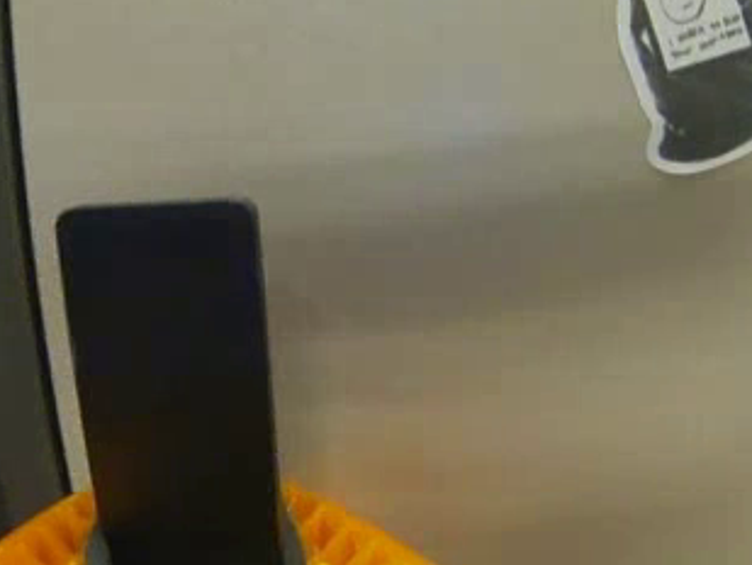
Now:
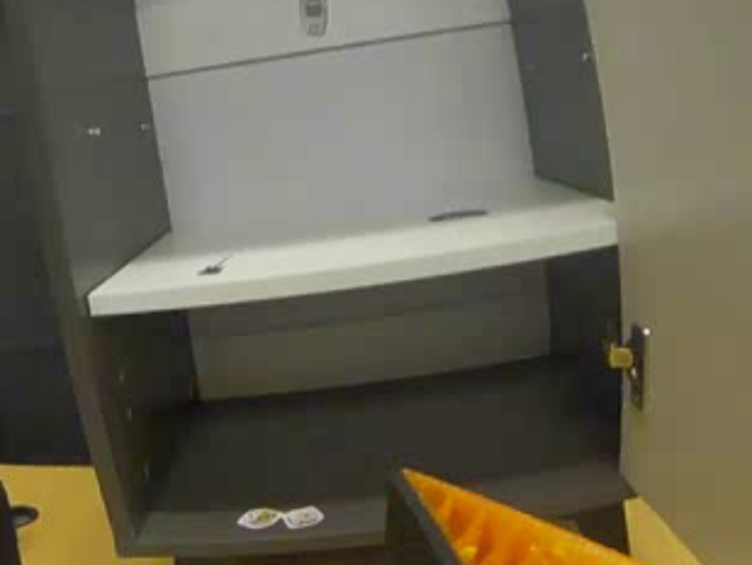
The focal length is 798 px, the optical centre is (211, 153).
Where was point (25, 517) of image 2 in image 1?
out of view
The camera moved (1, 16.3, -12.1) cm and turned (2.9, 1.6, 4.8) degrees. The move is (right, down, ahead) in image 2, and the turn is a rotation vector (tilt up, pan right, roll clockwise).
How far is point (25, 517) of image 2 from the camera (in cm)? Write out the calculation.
Same point in image 1: out of view, so can't triangulate
Depth by eye ≈ 69.9 cm
